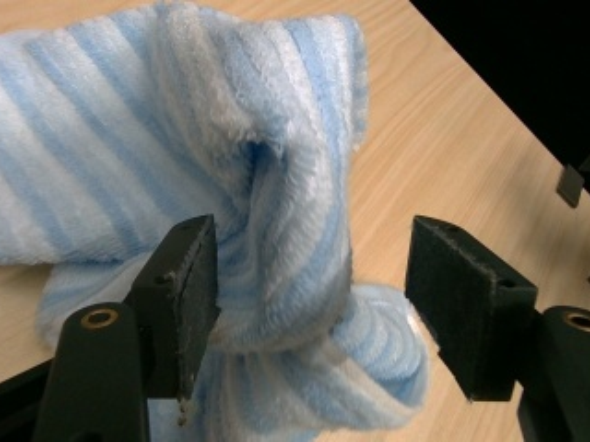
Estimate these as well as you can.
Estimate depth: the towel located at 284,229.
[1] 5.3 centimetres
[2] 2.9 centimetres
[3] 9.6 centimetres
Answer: [3] 9.6 centimetres
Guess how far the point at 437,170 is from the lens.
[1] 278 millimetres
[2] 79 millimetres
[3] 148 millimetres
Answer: [1] 278 millimetres
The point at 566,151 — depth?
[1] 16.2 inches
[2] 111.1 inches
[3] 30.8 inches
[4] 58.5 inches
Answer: [1] 16.2 inches
